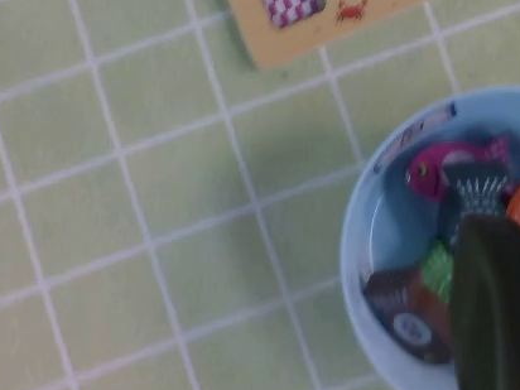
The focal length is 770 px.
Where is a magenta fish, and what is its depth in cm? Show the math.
Position in the image: (427, 179)
Edges: (411, 185), (502, 136)
Apparent size = √((502 - 411)² + (185 - 136)²) = 103 px
True size ≈ 4.2 cm
Depth = focal length · true size / apparent size = 770 · 4.2 / 103 = 31.4 cm
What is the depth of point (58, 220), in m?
0.329
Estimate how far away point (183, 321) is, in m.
0.322
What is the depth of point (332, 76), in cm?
32.9
